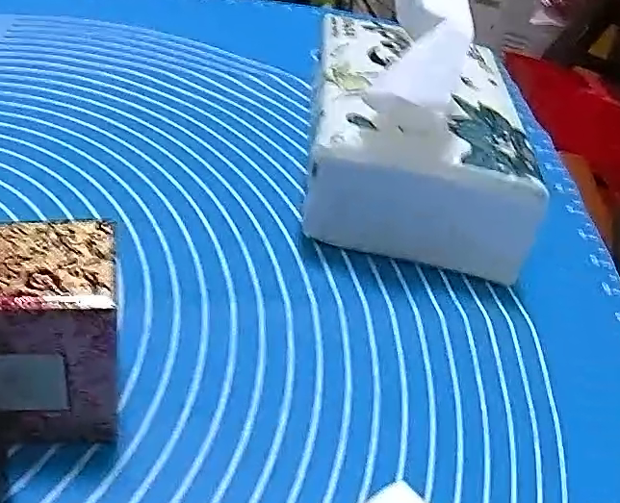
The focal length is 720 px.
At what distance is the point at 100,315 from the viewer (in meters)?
0.168

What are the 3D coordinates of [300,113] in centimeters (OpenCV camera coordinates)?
(-0.3, -7.2, 37.0)

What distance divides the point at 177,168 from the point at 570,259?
181 mm

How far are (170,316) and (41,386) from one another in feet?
0.226

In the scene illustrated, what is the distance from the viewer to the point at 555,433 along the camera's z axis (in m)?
0.238

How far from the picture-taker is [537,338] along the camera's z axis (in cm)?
27.2

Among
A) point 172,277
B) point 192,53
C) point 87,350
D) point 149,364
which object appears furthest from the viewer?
point 192,53

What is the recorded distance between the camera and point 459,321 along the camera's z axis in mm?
269

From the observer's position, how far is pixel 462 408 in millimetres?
238

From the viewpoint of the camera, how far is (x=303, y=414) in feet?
0.726

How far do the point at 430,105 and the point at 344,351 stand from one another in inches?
3.56

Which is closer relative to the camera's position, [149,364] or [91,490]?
[91,490]

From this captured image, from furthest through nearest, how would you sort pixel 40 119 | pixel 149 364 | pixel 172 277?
1. pixel 40 119
2. pixel 172 277
3. pixel 149 364

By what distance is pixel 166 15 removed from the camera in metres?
0.449

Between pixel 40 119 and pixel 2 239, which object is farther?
pixel 40 119

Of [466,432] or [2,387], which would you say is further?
[466,432]

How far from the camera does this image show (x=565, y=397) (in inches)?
9.95

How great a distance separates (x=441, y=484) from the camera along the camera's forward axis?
0.212 m

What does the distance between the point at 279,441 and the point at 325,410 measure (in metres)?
0.020

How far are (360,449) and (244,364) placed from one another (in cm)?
4.7

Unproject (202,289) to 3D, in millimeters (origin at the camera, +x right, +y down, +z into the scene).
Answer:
(-38, 13, 256)

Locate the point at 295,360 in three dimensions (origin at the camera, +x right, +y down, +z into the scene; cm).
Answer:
(-0.5, 3.6, 23.8)

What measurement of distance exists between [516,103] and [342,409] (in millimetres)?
289
